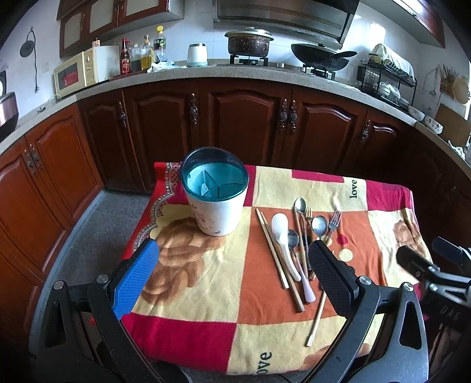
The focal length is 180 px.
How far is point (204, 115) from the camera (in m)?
0.769
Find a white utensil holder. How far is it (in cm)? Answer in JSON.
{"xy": [215, 191], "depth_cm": 33.5}
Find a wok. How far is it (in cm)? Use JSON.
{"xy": [320, 55], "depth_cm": 63.7}
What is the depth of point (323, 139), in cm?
78.2
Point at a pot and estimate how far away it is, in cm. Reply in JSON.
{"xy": [248, 41], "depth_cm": 64.5}
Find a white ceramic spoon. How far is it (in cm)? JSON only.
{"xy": [282, 235], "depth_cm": 34.3}
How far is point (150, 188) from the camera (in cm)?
110.0
